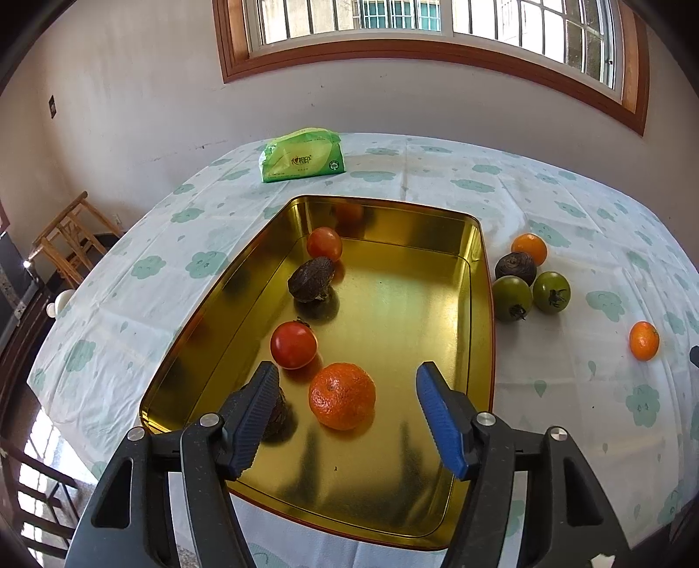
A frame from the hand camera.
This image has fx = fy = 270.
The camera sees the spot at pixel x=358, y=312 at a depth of 20.9 centimeters.
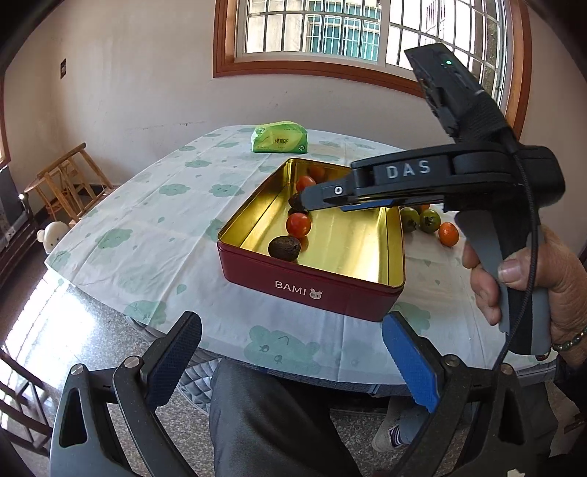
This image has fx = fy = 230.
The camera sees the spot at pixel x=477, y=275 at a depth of 11.3 centimeters.
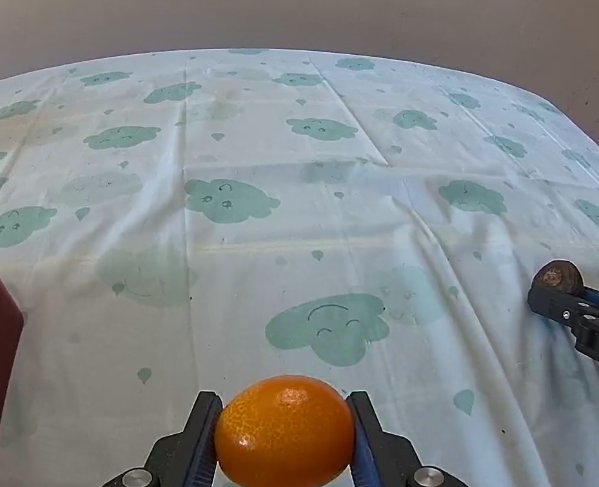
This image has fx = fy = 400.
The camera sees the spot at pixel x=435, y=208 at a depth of 30.3 centimeters.
